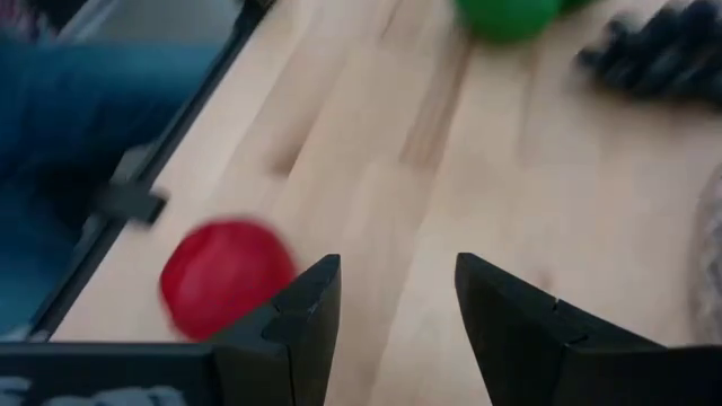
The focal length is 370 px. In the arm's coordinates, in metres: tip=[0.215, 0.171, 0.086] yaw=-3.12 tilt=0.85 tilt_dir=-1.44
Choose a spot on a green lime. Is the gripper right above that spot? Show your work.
Green lime: at (504, 20)
Where the gripper would land: (403, 323)
Gap right in the picture ≈ 0.078 m
Gap up in the picture ≈ 0.191 m
Picture right, in the arm's axes = (cos(yaw), sin(yaw)) = (cos(-3.12), sin(-3.12)) = (-1.000, -0.022)
Picture up, in the arm's axes = (-sin(yaw), cos(yaw)) = (0.022, -1.000)
Move = gap right × picture right + gap up × picture up = 0.078 × (-1.000, -0.022) + 0.191 × (0.022, -1.000) = (-0.074, -0.193) m
New position = tip + move = (0.215, 0.171) + (-0.074, -0.193) = (0.141, -0.022) m
Distance to move = √((-0.074)² + (-0.193)²) = 0.207 m
Lined up (within 0.02 m)? 0.207 ≥ 0.02, so no
